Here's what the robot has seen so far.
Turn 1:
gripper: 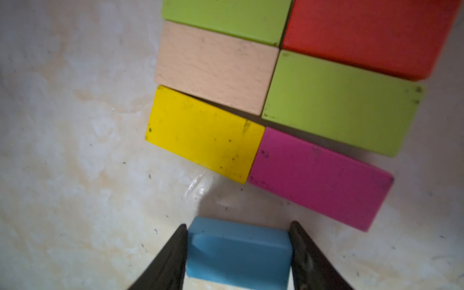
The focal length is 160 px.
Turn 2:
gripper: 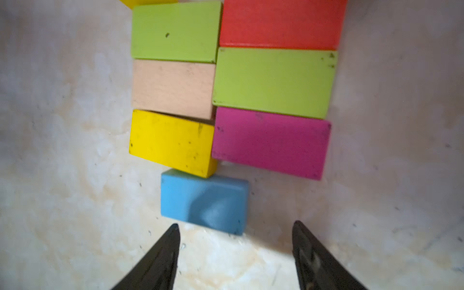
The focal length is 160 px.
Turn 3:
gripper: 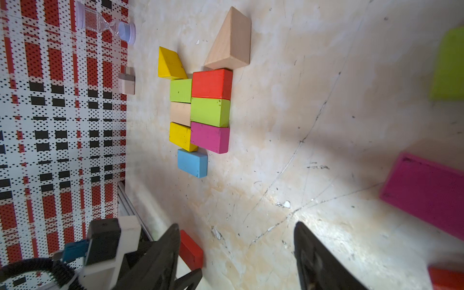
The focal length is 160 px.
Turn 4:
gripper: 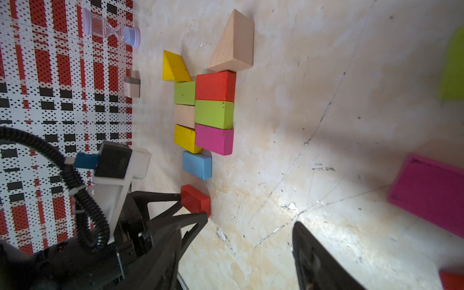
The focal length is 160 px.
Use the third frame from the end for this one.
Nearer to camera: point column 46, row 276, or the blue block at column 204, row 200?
the blue block at column 204, row 200
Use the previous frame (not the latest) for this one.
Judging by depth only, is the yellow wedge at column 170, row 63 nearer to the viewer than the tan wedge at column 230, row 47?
no
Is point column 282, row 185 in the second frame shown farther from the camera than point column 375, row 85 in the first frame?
yes
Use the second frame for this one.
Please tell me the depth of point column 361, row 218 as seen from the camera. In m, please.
0.091 m
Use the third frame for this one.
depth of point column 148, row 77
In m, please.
0.352 m
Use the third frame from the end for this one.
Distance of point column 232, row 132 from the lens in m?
0.092 m
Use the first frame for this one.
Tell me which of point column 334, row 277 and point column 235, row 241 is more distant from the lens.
point column 235, row 241
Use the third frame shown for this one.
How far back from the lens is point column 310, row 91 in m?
0.133 m
